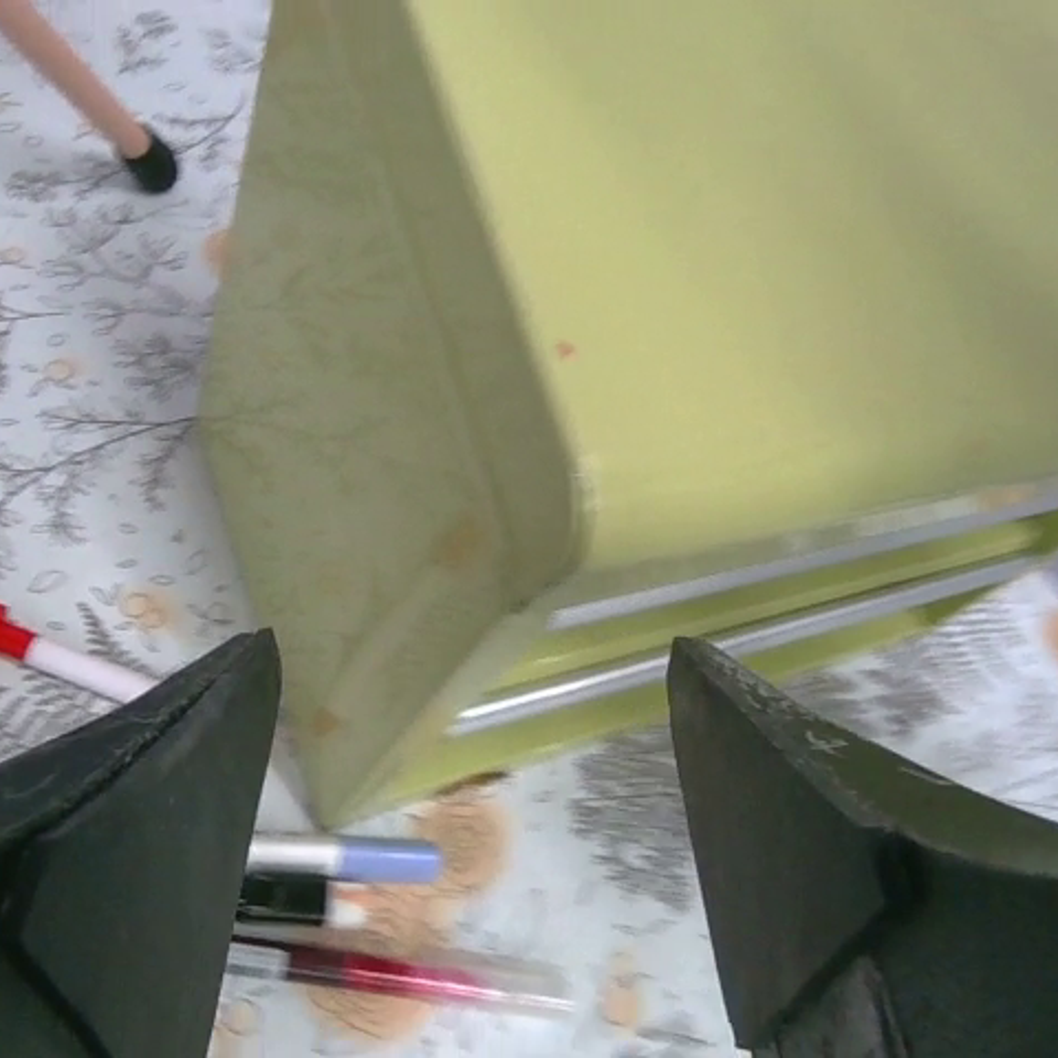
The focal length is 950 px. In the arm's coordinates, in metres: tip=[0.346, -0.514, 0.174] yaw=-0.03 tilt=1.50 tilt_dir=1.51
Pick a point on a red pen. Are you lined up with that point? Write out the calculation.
Red pen: at (274, 953)
Spot straight below the gripper: (261, 899)
Error right in the image ≈ 0.004 m
Error up in the image ≈ -0.015 m
Image right, in the arm's axes = (cos(yaw), sin(yaw)) = (cos(-0.03), sin(-0.03)) = (1.000, -0.030)
Image up, in the arm's axes = (-sin(yaw), cos(yaw)) = (0.030, 1.000)
Move = error right × image right + error up × image up = 0.004 × (1.000, -0.030) + (-0.015) × (0.030, 1.000) = (0.004, -0.015) m
Target = tip + move = (0.346, -0.514) + (0.004, -0.015) = (0.350, -0.529) m
Length of the move = √(0.004² + (-0.015)²) = 0.016 m
Lined up (within 0.02 m)? 0.016 < 0.02, so yes
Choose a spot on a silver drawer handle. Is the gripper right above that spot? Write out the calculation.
Silver drawer handle: at (618, 677)
Spot straight below the gripper: (261, 899)
Error right in the image ≈ 0.074 m
Error up in the image ≈ 0.047 m
Image right, in the arm's axes = (cos(yaw), sin(yaw)) = (cos(-0.03), sin(-0.03)) = (1.000, -0.030)
Image up, in the arm's axes = (-sin(yaw), cos(yaw)) = (0.030, 1.000)
Move = error right × image right + error up × image up = 0.074 × (1.000, -0.030) + 0.047 × (0.030, 1.000) = (0.075, 0.045) m
Target = tip + move = (0.346, -0.514) + (0.075, 0.045) = (0.421, -0.469) m
Length of the move = √(0.075² + 0.045²) = 0.087 m
Lined up (within 0.02 m)? 0.087 ≥ 0.02, so no
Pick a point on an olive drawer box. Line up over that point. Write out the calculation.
Olive drawer box: at (748, 298)
Spot straight below the gripper: (261, 899)
Error right in the image ≈ 0.033 m
Error up in the image ≈ 0.055 m
Image right, in the arm's axes = (cos(yaw), sin(yaw)) = (cos(-0.03), sin(-0.03)) = (1.000, -0.030)
Image up, in the arm's axes = (-sin(yaw), cos(yaw)) = (0.030, 1.000)
Move = error right × image right + error up × image up = 0.033 × (1.000, -0.030) + 0.055 × (0.030, 1.000) = (0.035, 0.054) m
Target = tip + move = (0.346, -0.514) + (0.035, 0.054) = (0.381, -0.460) m
Length of the move = √(0.035² + 0.054²) = 0.064 m
Lined up already (within 0.02 m)? 0.064 ≥ 0.02, so no
